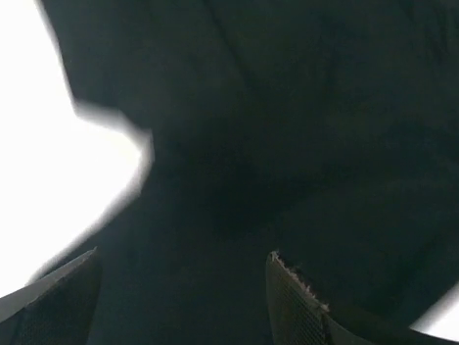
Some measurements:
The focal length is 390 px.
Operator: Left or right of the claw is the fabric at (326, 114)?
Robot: Right
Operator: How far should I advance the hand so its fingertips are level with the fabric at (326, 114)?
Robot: Roughly 200mm
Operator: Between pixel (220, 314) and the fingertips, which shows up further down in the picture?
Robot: Pixel (220, 314)
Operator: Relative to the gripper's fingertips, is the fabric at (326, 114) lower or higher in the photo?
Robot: Higher
